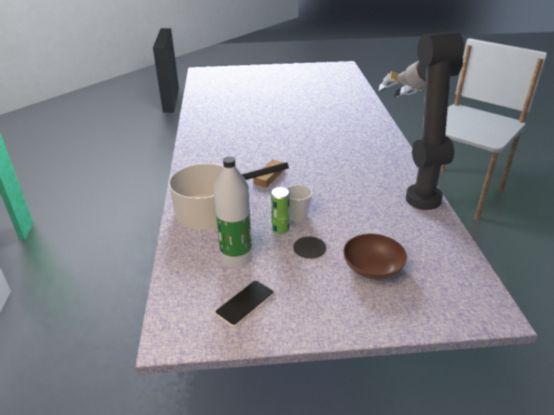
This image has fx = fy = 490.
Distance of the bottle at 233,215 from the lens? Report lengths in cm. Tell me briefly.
Estimated at 121 cm.
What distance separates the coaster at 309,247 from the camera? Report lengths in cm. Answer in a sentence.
It's about 137 cm away.
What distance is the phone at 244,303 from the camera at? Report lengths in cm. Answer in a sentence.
That's 119 cm.
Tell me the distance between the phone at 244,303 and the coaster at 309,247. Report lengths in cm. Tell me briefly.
28 cm or so.
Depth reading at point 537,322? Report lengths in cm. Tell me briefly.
Roughly 213 cm.
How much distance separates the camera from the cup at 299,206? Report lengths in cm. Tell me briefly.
Maybe 144 cm.
